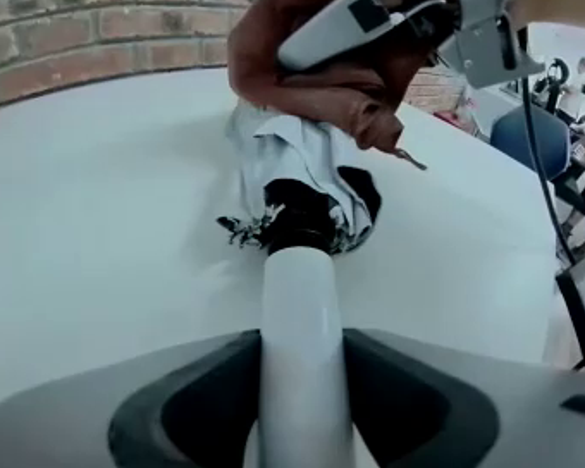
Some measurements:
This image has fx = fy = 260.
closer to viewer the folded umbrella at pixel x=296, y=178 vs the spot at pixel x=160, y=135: the folded umbrella at pixel x=296, y=178
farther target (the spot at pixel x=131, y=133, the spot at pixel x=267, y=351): the spot at pixel x=131, y=133
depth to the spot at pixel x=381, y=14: 11.0 centimeters
